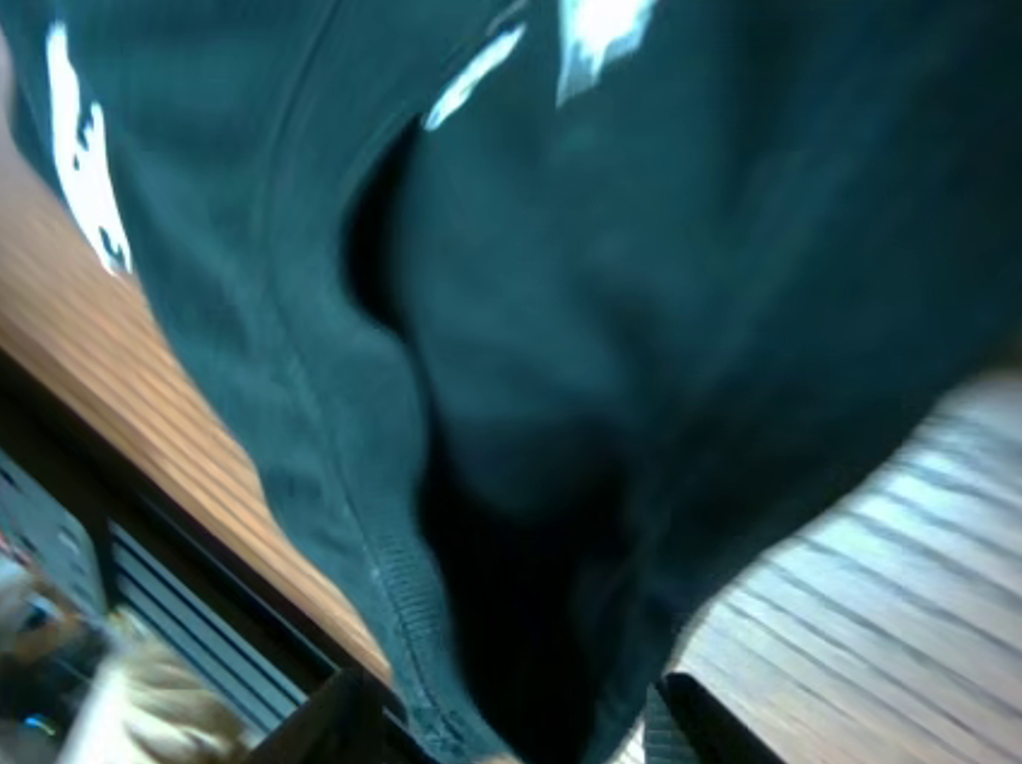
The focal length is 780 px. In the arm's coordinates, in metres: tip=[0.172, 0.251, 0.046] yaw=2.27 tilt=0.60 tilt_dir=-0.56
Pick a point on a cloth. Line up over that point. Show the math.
Cloth: pixel (573, 318)
Where the gripper would land: (608, 582)
Offset right in the image ≈ -0.009 m
Offset up in the image ≈ 0.039 m
Image right, in the arm's axes = (cos(yaw), sin(yaw)) = (cos(2.27), sin(2.27)) = (-0.644, 0.765)
Image up, in the arm's axes = (-sin(yaw), cos(yaw)) = (-0.765, -0.644)
Move = offset right * image right + offset up * image up = -0.009 * (-0.644, 0.765) + 0.039 * (-0.765, -0.644) = (-0.024, -0.032) m
Target = tip + move = (0.172, 0.251) + (-0.024, -0.032) = (0.148, 0.219) m
Distance to move = sqrt((-0.024)^2 + (-0.032)^2) = 0.040 m
Lined up before moving (within 0.02 m)? 0.040 >= 0.02, so no
